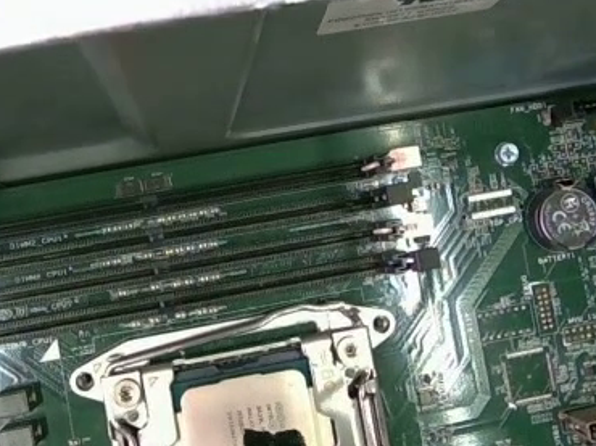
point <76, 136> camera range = 15.9 centimetres
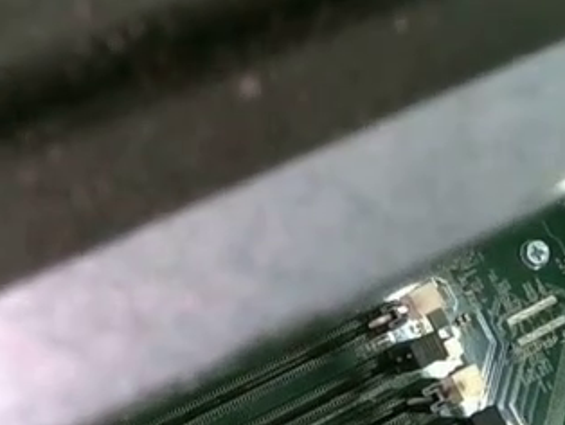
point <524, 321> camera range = 18.2 centimetres
